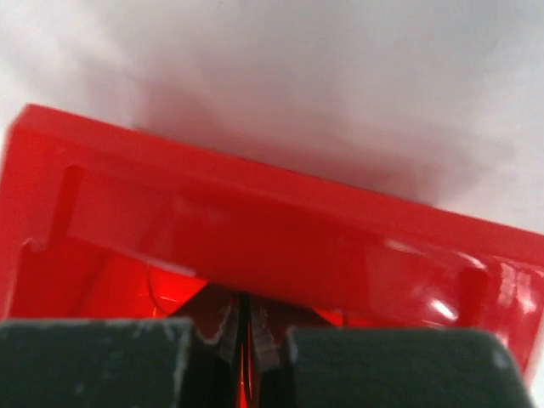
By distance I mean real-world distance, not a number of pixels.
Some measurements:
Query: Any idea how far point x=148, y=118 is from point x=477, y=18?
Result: roughly 87 millimeters
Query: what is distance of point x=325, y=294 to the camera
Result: Approximately 83 millimeters.
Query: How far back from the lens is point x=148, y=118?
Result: 111 millimeters from the camera.
